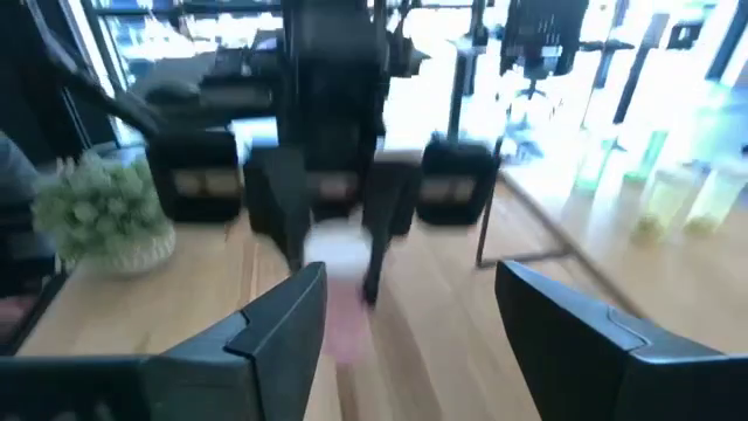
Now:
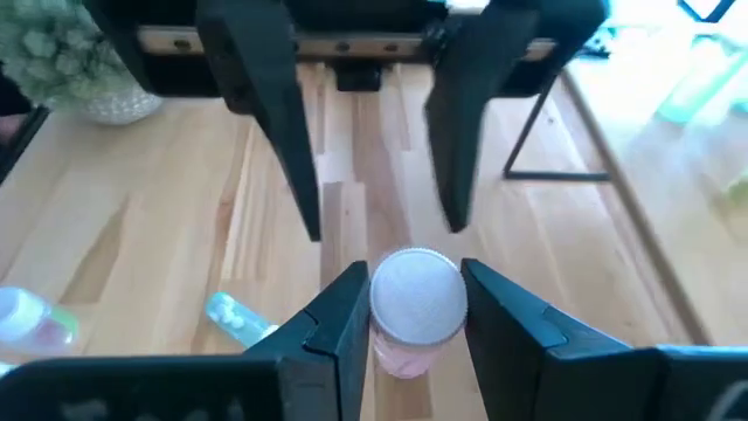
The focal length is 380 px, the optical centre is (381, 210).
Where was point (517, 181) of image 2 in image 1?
[489, 268]
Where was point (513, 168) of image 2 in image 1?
[483, 258]
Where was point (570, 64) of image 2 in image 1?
[504, 167]
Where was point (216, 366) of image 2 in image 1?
on the gripper
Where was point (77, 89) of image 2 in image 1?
[111, 243]
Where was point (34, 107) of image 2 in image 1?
[57, 271]
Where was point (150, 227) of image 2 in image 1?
hidden
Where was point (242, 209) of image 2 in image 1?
hidden
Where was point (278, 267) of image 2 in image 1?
hidden
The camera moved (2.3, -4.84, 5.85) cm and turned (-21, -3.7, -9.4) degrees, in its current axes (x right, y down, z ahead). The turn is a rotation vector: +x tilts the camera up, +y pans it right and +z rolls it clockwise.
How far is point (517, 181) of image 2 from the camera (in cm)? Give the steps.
Match in image 1: (489, 268)
Lens distortion: small
Corrected for the turn = (489, 268) rotated by (21, 3.7, 9.4) degrees = (517, 147)
Parallax in y = 147 − 181 = -34 px
Pixels from centre = 147 − 210 = -63 px
Depth = (focal length × move down − pixels from centre × move ahead) / parallax = (380 × (-4.84) − (-63) × 5.85) / (-34) = (-1839.2 − (-368.55)) / (-34) = -1470.65 / (-34) = 43.3 cm
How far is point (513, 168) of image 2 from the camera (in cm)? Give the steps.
Match in image 1: (483, 258)
Lens distortion: small
Corrected for the turn = (483, 258) rotated by (21, 3.7, 9.4) degrees = (514, 136)
Parallax in y = 136 − 168 = -32 px
Pixels from centre = 136 − 210 = -74 px
Depth = (focal length × move down − pixels from centre × move ahead) / parallax = (380 × (-4.84) − (-74) × 5.85) / (-32) = (-1839.2 − (-432.9)) / (-32) = -1406.3 / (-32) = 43.9 cm
